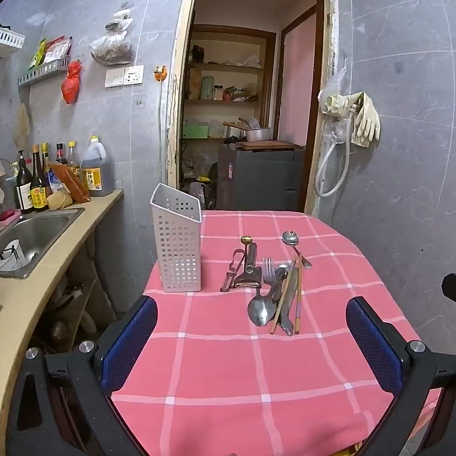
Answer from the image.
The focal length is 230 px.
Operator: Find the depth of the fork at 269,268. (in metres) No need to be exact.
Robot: Around 0.47 metres.
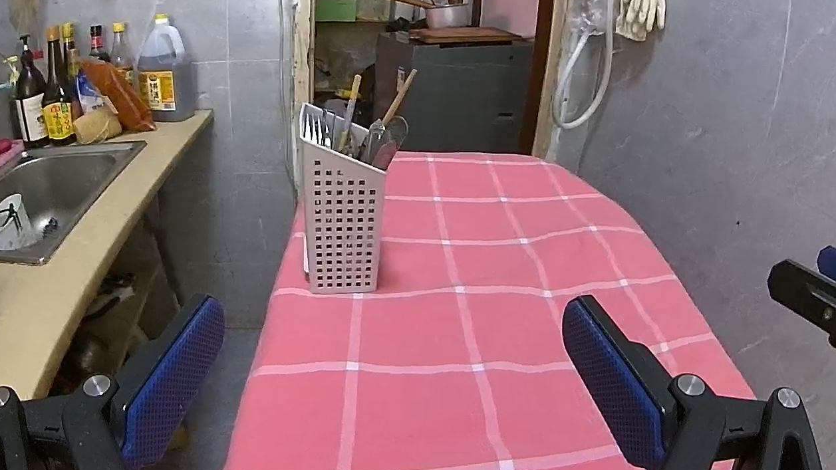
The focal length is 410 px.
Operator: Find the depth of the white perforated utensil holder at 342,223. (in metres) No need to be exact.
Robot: Around 0.37 metres.
